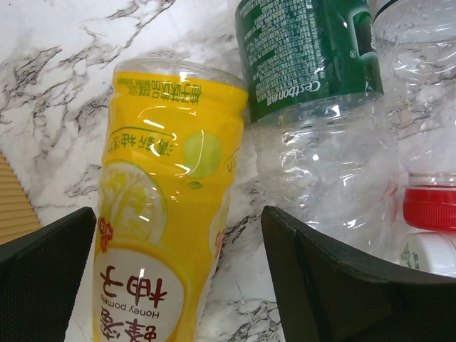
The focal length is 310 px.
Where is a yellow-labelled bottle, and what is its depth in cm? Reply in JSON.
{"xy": [175, 124], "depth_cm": 12.9}
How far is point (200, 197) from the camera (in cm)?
13.6
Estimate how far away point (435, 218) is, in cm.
13.5
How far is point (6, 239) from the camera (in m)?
0.177
